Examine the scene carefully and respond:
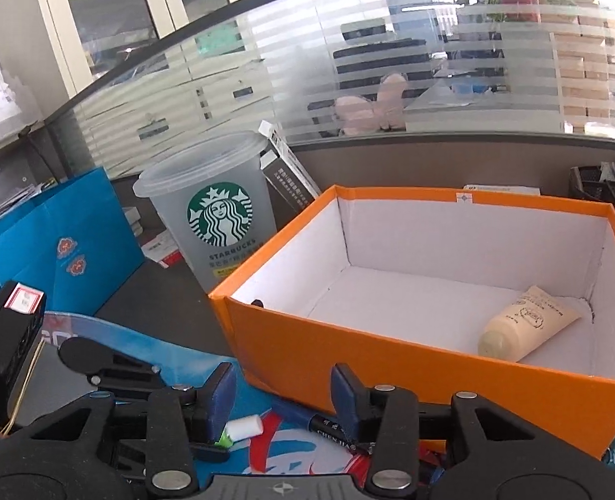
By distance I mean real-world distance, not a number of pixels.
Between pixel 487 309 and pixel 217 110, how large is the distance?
0.47 metres

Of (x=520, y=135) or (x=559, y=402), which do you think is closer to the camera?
(x=559, y=402)

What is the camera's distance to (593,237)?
0.873ft

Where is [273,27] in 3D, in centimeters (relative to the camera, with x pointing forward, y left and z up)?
(43.0, 3.9, 29.4)

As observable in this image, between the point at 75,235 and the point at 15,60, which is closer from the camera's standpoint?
the point at 75,235

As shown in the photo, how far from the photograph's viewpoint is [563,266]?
0.976 ft

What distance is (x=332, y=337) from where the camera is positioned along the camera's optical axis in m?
0.21

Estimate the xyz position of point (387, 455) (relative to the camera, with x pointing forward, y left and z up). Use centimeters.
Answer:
(6.2, -1.6, -3.8)

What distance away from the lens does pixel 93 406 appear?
72 mm

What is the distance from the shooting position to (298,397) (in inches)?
10.67

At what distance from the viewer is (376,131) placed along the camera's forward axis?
45.2 centimetres

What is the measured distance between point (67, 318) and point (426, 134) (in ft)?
1.66

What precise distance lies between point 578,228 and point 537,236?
43 millimetres

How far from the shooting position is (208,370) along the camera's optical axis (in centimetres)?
35.6

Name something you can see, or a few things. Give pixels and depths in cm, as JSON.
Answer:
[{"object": "cream tube", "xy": [527, 323], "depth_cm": 26.0}, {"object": "blue bag", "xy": [43, 245], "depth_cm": 44.7}, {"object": "orange box", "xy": [420, 365], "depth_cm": 18.3}]

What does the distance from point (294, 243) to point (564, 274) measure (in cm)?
27.0

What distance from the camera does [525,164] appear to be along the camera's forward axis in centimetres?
36.9

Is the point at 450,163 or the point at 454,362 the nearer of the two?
the point at 454,362
